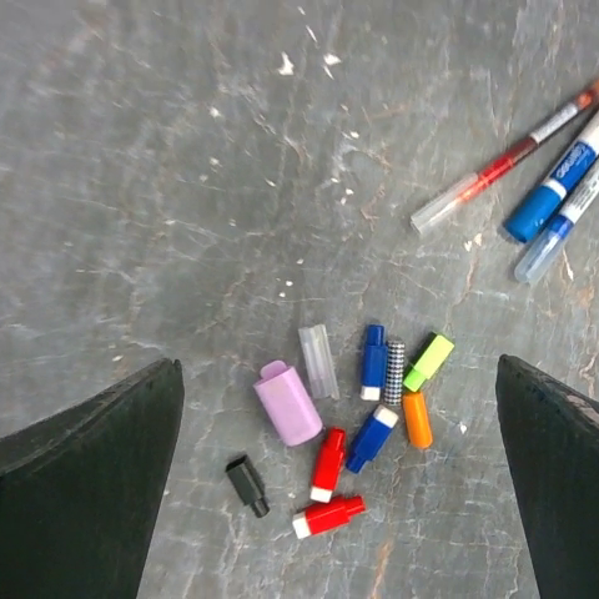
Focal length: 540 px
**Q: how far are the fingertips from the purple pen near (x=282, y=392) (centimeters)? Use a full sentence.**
From the fingertips, the distance to the purple pen near (x=282, y=392) comes to 14.4 cm.

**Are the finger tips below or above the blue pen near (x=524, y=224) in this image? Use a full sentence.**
In the image, the finger tips are below the blue pen near (x=524, y=224).

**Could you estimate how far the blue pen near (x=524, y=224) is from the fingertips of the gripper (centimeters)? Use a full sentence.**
The separation between the fingertips and the blue pen near (x=524, y=224) measures 19.0 cm.

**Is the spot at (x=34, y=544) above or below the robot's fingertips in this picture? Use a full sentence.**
The spot at (x=34, y=544) appears below the robot's fingertips in the picture.

